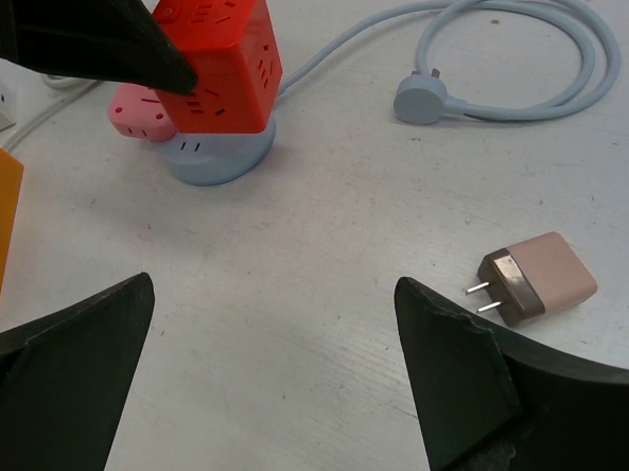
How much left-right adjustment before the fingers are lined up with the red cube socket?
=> left: 31mm
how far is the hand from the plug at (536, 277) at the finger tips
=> 157mm
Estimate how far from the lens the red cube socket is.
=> 208mm
